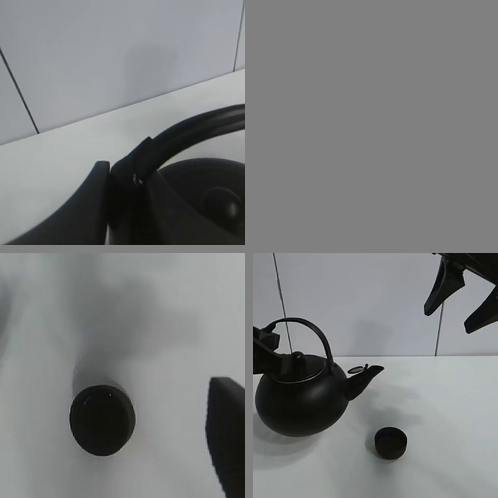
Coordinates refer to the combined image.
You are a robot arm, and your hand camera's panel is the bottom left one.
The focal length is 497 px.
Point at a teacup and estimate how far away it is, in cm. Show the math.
Position in the image: (102, 419)
Edge pixels: (102, 385), (102, 456)
Span in the image = 456 − 385 = 71 px
Real span ≈ 4.2 cm
Distance = focal length × real span ÷ span in the image = 497 × 4.2 ÷ 71 = 29.4 cm
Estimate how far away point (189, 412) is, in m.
0.31
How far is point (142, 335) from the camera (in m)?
0.32
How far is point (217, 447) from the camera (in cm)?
11.8
